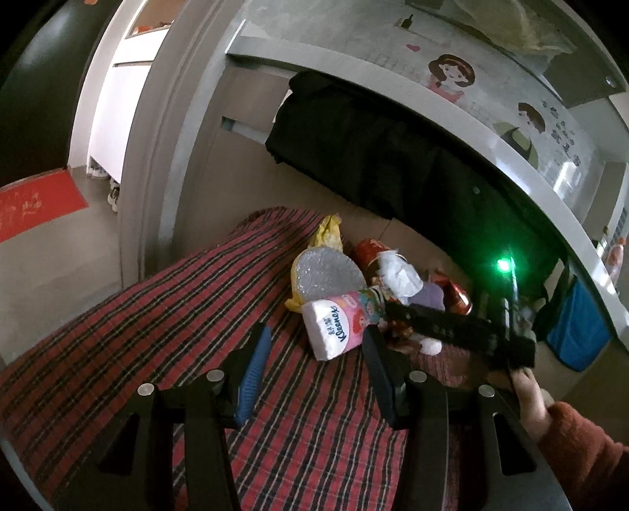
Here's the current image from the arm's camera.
For this image, determine the depth of the point at (399, 446).
(a) 15.7 centimeters
(b) 34.4 centimeters
Answer: a
For this image, determine the depth of the point at (392, 85).
(a) 59.7 centimeters
(b) 115.7 centimeters
(c) 30.8 centimeters
(d) 224.3 centimeters
Answer: c
For this image, determine the depth of the point at (319, 378).
(a) 33.2 centimeters
(b) 19.3 centimeters
Answer: b
For this image, determine the depth of the point at (382, 380).
(a) 2.6 centimeters
(b) 4.6 centimeters
(c) 8.2 centimeters
Answer: c
For this image, determine the depth of the point at (491, 369).
(a) 14.3 centimeters
(b) 7.3 centimeters
Answer: a
For this image, determine the depth of the point at (352, 240).
(a) 131.1 centimeters
(b) 77.0 centimeters
(c) 45.3 centimeters
Answer: c
